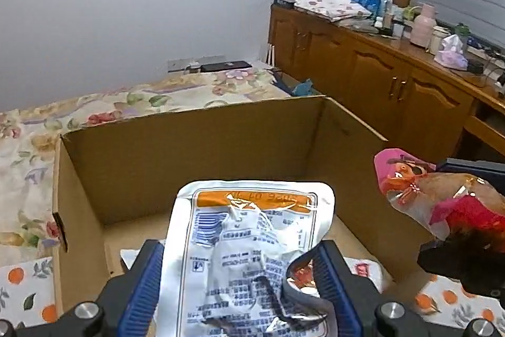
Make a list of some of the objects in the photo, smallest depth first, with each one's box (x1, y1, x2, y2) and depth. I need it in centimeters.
wooden cabinet: [394, 68, 473, 163]; 124.0 cm
pink bottle: [410, 4, 436, 49]; 138.1 cm
wooden cabinet: [343, 40, 410, 139]; 150.5 cm
wooden cabinet: [306, 22, 351, 104]; 178.8 cm
wooden cabinet: [290, 26, 311, 82]; 205.5 cm
wooden cabinet: [269, 11, 305, 80]; 208.7 cm

